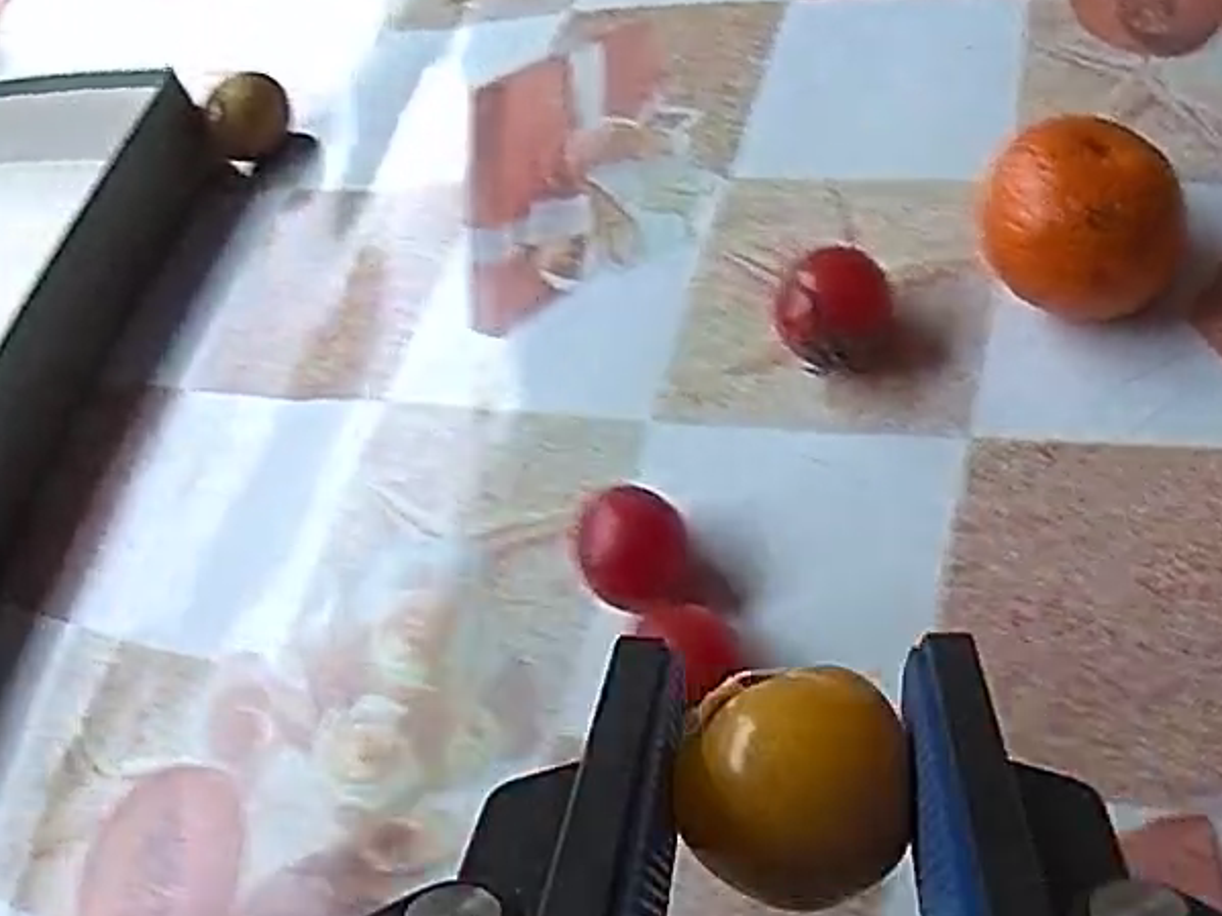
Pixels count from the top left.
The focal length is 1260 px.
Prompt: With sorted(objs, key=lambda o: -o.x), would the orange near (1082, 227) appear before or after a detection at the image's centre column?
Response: Before.

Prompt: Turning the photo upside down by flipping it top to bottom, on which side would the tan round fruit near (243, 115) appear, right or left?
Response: Left.

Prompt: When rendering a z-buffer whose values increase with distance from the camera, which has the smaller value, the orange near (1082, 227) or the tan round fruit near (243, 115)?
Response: The orange.

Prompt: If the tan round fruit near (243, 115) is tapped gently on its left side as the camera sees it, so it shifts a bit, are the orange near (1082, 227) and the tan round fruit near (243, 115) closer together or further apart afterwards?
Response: Closer together.

